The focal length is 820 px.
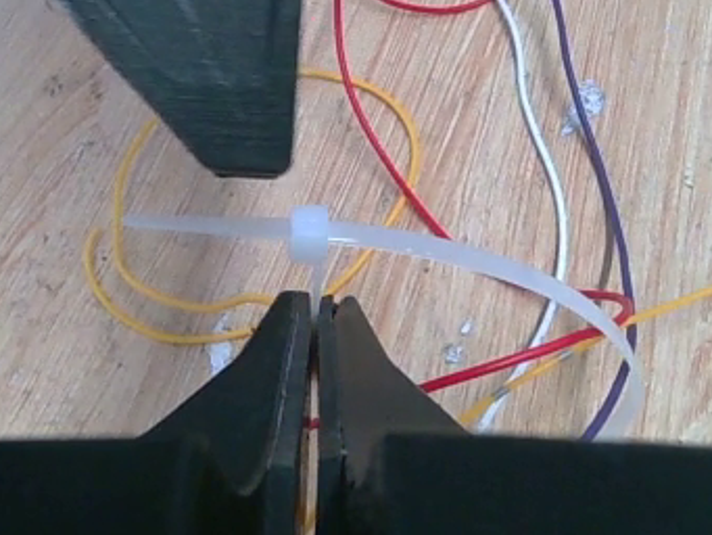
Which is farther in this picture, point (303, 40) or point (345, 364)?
point (303, 40)

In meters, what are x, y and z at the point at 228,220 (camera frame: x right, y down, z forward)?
(-0.037, -0.014, 0.235)

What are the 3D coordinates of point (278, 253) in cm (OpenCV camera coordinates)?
(-2.2, -0.4, 22.7)

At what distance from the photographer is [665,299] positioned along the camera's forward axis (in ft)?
0.626

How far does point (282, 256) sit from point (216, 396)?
5.25 inches

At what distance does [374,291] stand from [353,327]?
91 mm

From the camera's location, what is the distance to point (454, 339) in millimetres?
201

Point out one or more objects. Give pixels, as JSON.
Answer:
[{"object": "zip tie", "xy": [307, 233]}]

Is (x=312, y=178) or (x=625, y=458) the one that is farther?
(x=312, y=178)

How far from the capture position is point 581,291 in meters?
0.198

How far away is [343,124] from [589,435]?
0.366 ft

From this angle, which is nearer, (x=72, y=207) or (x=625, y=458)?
(x=625, y=458)

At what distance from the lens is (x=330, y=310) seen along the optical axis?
132 millimetres

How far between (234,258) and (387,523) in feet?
0.656

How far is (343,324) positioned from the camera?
12.3cm

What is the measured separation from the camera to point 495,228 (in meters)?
0.211

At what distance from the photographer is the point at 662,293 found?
192mm

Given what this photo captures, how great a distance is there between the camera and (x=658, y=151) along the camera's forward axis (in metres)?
0.207
